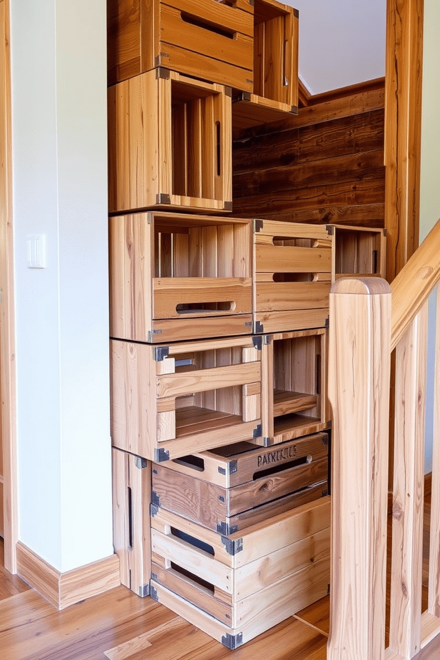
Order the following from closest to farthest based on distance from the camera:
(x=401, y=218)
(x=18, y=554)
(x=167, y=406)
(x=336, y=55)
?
(x=167, y=406)
(x=18, y=554)
(x=401, y=218)
(x=336, y=55)

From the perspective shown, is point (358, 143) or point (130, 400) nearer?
point (130, 400)

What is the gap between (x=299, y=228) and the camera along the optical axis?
2.09 meters

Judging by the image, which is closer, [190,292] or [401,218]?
[190,292]

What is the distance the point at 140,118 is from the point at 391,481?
178cm

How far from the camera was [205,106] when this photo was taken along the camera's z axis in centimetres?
204

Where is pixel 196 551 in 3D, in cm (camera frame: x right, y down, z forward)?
(-7, 64, 186)

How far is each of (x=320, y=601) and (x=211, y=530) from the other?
468 millimetres

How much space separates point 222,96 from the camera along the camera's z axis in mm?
1978

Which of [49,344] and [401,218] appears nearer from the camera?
[49,344]

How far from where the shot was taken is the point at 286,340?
2431mm

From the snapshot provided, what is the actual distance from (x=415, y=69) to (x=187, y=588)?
223 cm

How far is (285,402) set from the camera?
86.3 inches

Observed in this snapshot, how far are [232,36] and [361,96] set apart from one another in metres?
0.91

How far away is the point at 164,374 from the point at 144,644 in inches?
29.1

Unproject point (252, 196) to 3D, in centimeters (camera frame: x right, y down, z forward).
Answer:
(17, -67, 319)

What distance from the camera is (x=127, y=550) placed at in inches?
79.8

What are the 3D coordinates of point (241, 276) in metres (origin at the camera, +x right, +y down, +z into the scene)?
(0.07, -0.17, 1.99)

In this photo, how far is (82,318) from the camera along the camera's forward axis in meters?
1.91

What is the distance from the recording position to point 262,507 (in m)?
1.89

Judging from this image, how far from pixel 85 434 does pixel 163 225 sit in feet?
2.38

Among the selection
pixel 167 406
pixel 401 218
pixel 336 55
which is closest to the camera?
pixel 167 406

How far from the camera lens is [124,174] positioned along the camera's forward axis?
1976 mm
